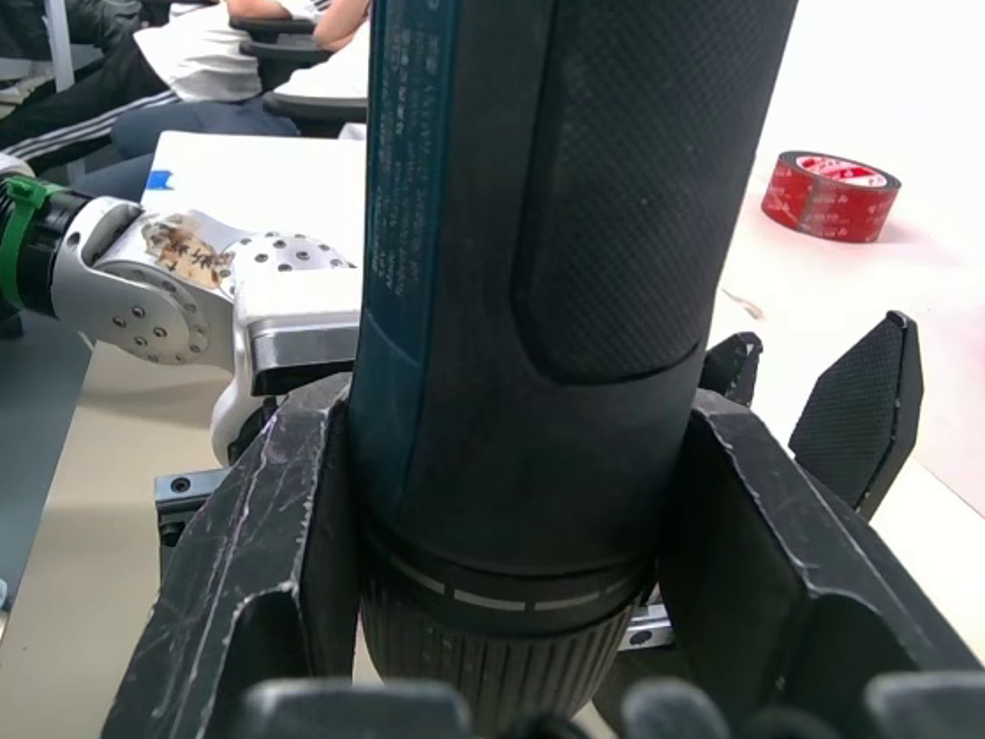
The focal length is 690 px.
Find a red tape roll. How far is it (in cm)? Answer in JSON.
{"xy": [822, 194], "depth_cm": 59.8}
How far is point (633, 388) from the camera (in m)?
0.064
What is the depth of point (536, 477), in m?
0.066
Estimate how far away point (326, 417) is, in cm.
7.7
